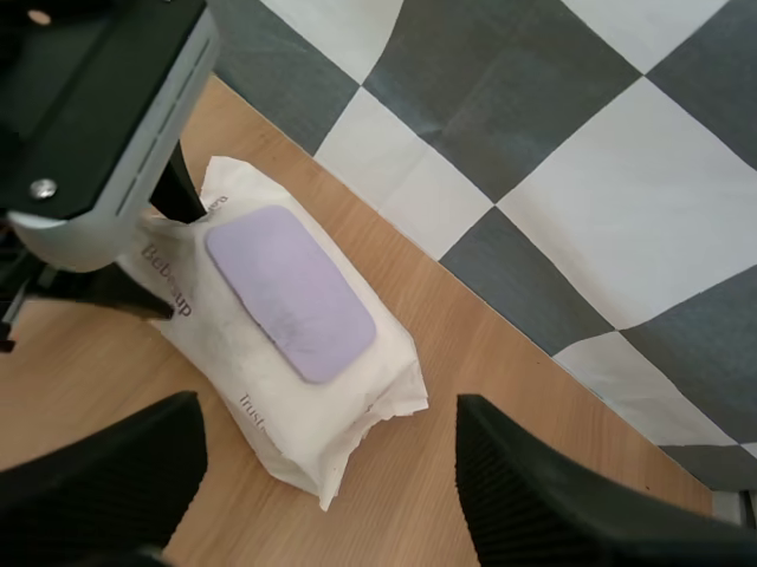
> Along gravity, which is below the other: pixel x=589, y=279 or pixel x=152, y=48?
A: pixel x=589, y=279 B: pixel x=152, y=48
A: pixel x=589, y=279
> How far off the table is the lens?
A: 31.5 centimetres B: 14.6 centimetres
A: 31.5 centimetres
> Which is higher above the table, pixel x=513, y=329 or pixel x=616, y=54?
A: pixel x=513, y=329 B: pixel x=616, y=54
B: pixel x=616, y=54
